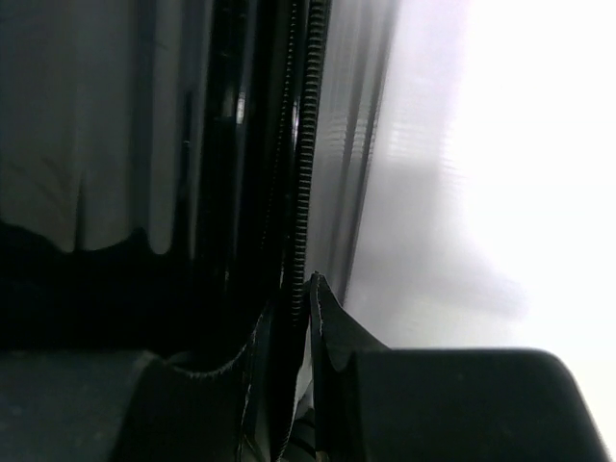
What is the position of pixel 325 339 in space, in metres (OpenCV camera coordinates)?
(0.004, 0.023, 0.084)

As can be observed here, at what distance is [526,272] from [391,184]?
83 mm

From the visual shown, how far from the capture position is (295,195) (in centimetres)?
11.3

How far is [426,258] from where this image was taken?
8.26 inches

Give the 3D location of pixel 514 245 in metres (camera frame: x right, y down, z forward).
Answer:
(0.104, 0.006, 0.192)

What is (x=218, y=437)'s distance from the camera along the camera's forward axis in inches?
2.26

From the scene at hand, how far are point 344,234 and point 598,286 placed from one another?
4.99 inches

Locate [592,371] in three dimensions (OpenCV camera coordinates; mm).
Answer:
(137, 66, 182)

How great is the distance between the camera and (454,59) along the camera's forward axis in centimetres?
19.5

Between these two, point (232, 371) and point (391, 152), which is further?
point (391, 152)

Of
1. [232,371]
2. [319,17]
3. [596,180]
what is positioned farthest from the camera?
[596,180]

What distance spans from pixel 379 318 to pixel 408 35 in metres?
0.158

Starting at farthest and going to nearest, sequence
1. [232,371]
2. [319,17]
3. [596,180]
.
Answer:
[596,180]
[319,17]
[232,371]

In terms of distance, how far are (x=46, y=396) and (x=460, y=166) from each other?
202 millimetres

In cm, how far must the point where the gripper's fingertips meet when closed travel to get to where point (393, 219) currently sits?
8.9

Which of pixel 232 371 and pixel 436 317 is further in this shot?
pixel 436 317

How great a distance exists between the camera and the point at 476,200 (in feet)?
0.647

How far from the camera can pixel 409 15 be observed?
202mm

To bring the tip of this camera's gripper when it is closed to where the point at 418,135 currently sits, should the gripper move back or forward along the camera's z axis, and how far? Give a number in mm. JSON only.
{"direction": "forward", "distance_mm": 57}

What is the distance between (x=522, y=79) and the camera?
18.4 centimetres

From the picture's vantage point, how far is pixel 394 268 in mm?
218

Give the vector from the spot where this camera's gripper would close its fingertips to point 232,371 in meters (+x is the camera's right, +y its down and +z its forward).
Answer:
(-0.007, 0.003, -0.088)

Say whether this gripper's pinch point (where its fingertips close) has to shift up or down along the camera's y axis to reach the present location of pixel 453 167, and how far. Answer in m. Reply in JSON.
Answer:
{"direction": "up", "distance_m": 0.054}

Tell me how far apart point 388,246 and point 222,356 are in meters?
0.157

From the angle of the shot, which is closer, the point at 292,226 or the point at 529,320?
the point at 292,226

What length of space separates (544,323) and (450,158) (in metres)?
0.096

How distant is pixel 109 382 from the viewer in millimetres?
32
